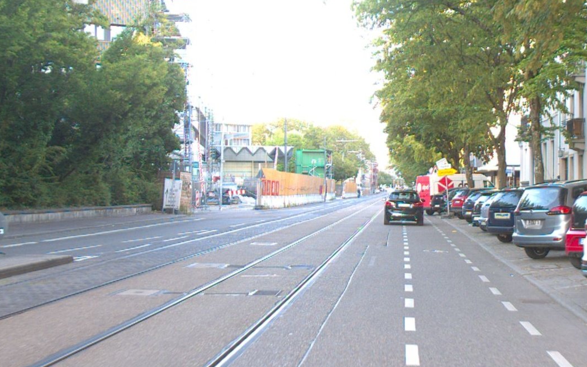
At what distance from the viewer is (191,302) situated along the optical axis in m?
11.6

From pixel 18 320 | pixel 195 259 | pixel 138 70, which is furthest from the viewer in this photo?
pixel 138 70

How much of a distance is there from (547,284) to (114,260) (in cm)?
871

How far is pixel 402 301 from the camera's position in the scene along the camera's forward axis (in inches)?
471

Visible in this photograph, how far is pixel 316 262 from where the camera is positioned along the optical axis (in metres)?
17.8

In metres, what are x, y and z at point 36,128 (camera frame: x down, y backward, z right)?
(-2.16, -37.78, -10.44)

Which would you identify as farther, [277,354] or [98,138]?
[98,138]

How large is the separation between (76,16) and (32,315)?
1164 inches

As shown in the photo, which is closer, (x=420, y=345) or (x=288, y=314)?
(x=420, y=345)

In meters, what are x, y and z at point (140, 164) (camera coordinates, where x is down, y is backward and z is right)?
(-1.10, -56.10, -9.35)

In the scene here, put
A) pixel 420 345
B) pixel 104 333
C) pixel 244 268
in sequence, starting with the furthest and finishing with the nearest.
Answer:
pixel 244 268 > pixel 104 333 > pixel 420 345

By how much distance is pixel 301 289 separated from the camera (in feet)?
43.2

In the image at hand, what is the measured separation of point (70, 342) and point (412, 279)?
24.1 feet

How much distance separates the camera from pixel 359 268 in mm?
16677

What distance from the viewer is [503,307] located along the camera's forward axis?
11.4 m

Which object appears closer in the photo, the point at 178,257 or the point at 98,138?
the point at 178,257

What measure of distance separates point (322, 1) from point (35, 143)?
18.3 m

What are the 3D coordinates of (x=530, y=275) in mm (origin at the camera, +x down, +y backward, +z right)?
(1574, -15828, 4243)

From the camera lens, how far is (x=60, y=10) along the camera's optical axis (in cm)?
3821

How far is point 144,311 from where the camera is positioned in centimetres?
1076

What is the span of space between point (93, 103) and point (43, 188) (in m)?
4.36

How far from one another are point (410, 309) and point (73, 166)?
35.6 meters

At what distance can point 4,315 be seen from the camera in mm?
10518
